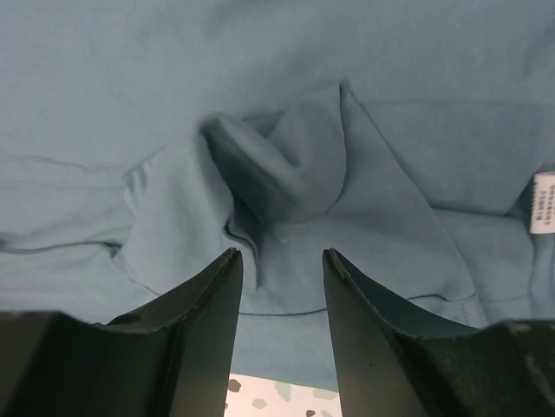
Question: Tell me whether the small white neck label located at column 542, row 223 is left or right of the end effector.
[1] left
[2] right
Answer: 2

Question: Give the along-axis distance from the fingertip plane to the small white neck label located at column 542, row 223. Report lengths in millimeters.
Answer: 7 millimeters

